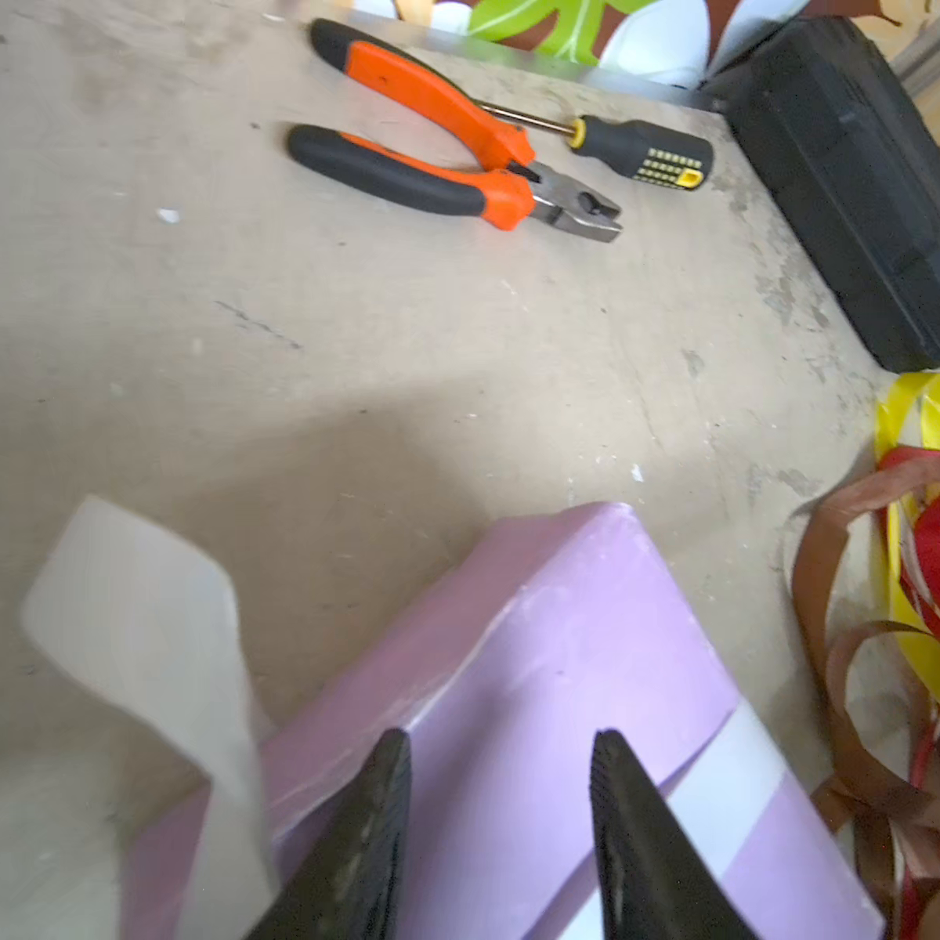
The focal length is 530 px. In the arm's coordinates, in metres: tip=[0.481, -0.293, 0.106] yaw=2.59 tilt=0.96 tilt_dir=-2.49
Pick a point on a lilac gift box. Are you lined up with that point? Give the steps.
Lilac gift box: at (554, 644)
Spot straight below the gripper: (475, 756)
Error right in the image ~ 0.018 m
Error up in the image ~ 0.022 m
Image right, in the arm's axes = (cos(yaw), sin(yaw)) = (cos(2.59), sin(2.59)) = (-0.852, 0.524)
Image up, in the arm's axes = (-sin(yaw), cos(yaw)) = (-0.524, -0.852)
Move = error right * image right + error up * image up = 0.018 * (-0.852, 0.524) + 0.022 * (-0.524, -0.852) = (-0.027, -0.009) m
Target = tip + move = (0.481, -0.293) + (-0.027, -0.009) = (0.454, -0.302) m
Distance to move = sqrt((-0.027)**2 + (-0.009)**2) = 0.028 m
Lined up (within 0.02 m)? 0.028 >= 0.02, so no
